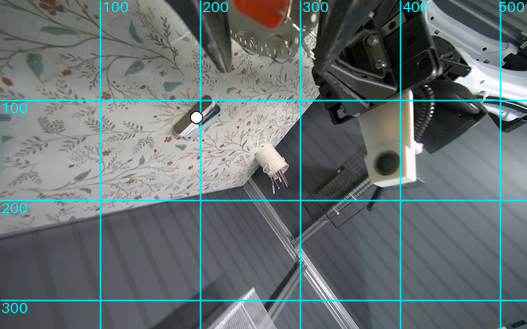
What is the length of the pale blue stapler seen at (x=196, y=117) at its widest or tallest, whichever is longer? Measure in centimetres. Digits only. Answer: 10.1
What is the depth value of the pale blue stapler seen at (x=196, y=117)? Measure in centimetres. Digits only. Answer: 38.5
